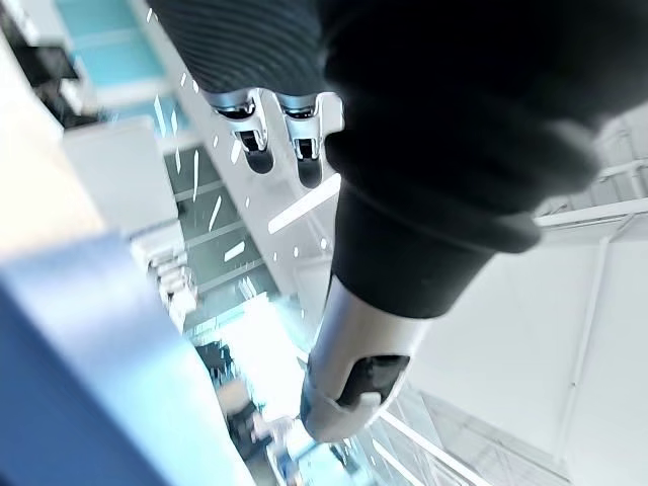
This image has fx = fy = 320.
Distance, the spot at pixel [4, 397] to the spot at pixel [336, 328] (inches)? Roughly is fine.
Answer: 4
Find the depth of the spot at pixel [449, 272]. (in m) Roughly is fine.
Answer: 0.07
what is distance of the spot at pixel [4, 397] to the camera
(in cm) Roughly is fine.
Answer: 8
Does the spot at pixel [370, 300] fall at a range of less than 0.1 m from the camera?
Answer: Yep
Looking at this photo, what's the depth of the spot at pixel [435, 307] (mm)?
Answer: 74
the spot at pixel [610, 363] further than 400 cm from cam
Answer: Nope
